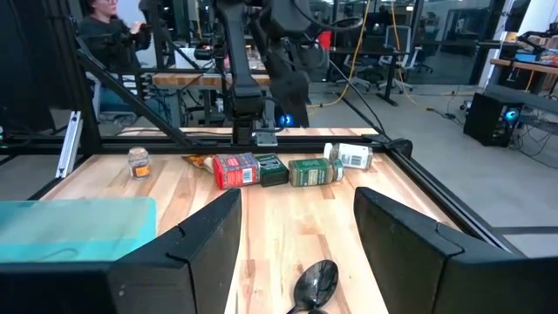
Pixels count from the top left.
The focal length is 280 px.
Operator: Which object is smaller, the computer tower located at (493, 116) or the green-lidded jar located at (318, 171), in terms of real physical size? Format: JSON
Robot: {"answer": "green-lidded jar"}
Operator: To bring the green-lidded jar to the computer tower, should the robot move it toward the left or the right side of the image? Format: JSON
Robot: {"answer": "right"}
Operator: Compared to the green-lidded jar, is the computer tower down or up on screen? Format: JSON
Robot: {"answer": "up"}
Operator: Which way, closer to the camera or farther from it, must the green-lidded jar be carried to arrive at the computer tower? Format: JSON
Robot: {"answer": "farther"}
